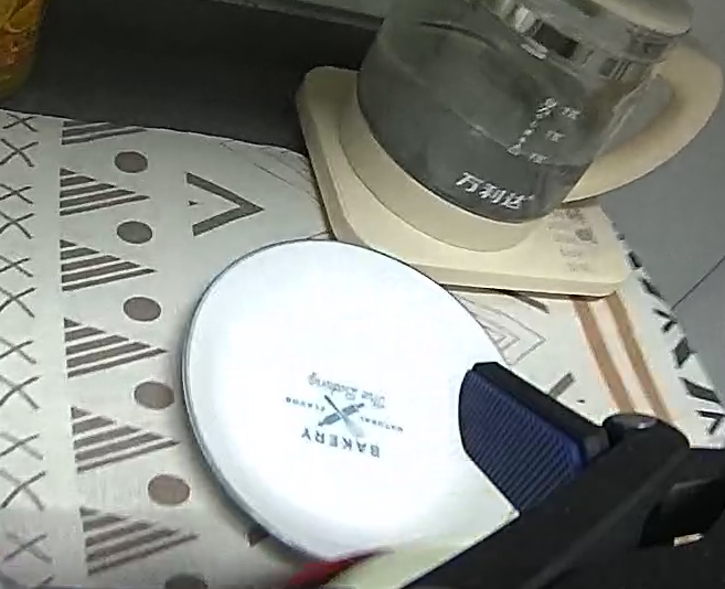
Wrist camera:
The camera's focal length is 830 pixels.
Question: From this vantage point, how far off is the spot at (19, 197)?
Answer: 38.9 centimeters

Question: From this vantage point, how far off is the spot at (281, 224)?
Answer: 45.8 centimeters

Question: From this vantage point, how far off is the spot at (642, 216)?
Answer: 95.5 centimeters

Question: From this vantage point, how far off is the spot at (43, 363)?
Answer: 34.3 centimeters

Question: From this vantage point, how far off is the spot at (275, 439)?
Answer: 37.7 centimeters

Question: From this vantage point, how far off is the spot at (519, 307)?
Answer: 51.5 centimeters

